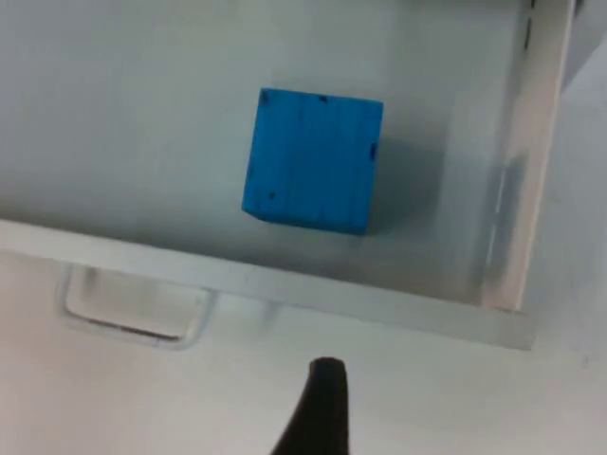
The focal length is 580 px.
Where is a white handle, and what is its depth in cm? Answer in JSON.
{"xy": [89, 324], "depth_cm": 29.7}
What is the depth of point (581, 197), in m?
0.286
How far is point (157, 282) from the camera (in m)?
0.300
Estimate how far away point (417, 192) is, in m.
0.291
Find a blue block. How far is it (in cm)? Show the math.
Position in the image: (310, 172)
Opposite edges: (250, 151), (374, 168)
Apparent span = √((374 − 250)² + (168 − 151)²) = 125 px
Physical span ≈ 4.9 cm
Depth = focal length × physical span / apparent span = 580 × 4.9 / 125 = 22.7 cm
